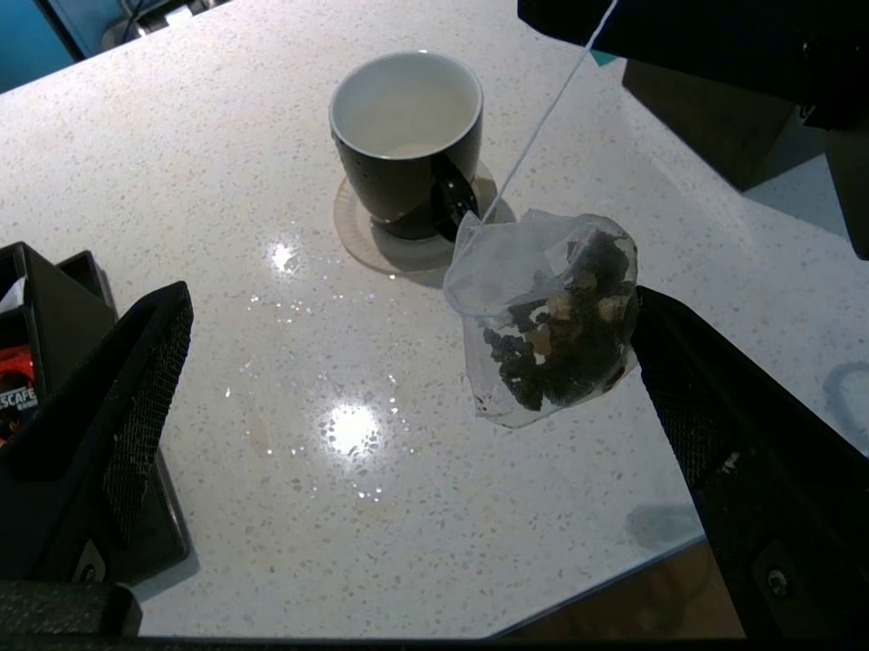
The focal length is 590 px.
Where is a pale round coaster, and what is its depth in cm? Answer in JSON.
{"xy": [391, 254], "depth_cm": 41.2}
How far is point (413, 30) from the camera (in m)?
0.52
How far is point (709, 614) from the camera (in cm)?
101.9
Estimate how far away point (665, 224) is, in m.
0.39
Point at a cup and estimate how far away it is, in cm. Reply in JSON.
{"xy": [407, 100], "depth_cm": 36.6}
